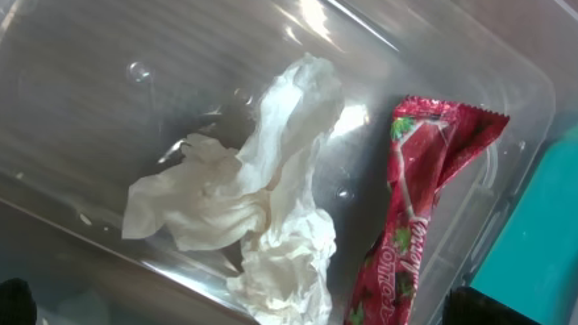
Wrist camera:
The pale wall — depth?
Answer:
I can't tell, because I don't see any pale wall.
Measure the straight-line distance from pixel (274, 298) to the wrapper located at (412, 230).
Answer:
It comes to 7.1 cm.
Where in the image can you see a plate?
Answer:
I can't tell, because I don't see any plate.
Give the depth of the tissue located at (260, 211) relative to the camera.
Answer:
The camera is 16.8 cm from the tissue located at (260, 211).
